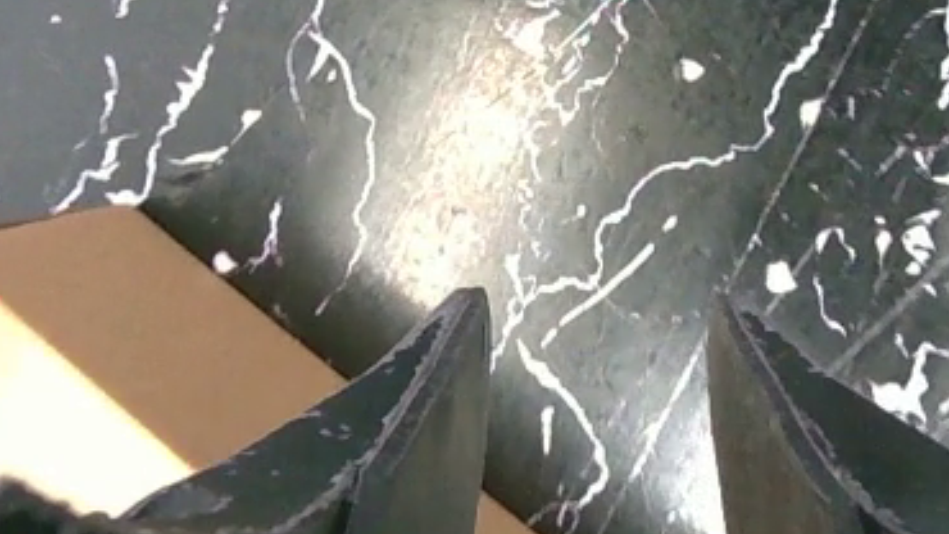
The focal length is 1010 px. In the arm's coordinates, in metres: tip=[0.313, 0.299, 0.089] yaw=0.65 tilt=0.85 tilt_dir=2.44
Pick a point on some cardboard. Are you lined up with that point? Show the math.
Cardboard: pixel (65, 353)
Going straight down, the gripper lands at: (684, 254)
Gap right in the picture ~ -0.109 m
Gap up in the picture ~ -0.015 m
Picture right, in the arm's axes = (cos(yaw), sin(yaw)) = (cos(0.65), sin(0.65)) = (0.796, 0.605)
Picture up, in the arm's axes = (-sin(yaw), cos(yaw)) = (-0.605, 0.796)
Move = gap right * picture right + gap up * picture up = -0.109 * (0.796, 0.605) + (-0.015) * (-0.605, 0.796) = (-0.078, -0.078) m
Target = tip + move = (0.313, 0.299) + (-0.078, -0.078) = (0.235, 0.221) m
Distance to move = sqrt((-0.078)**2 + (-0.078)**2) = 0.110 m
Lined up (within 0.02 m)? 0.110 >= 0.02, so no
